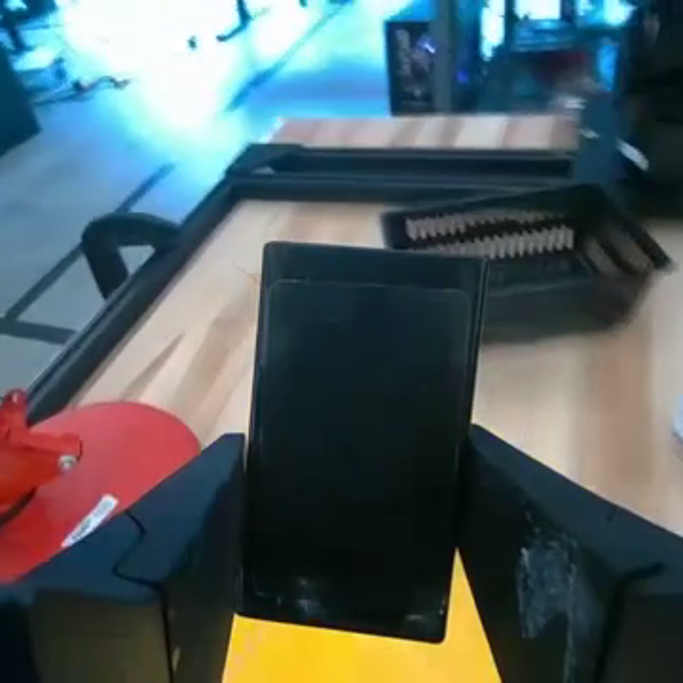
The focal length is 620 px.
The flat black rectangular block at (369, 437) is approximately 32 mm in width.
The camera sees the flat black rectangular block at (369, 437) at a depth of 93 mm.
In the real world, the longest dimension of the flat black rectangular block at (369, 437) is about 59 mm.
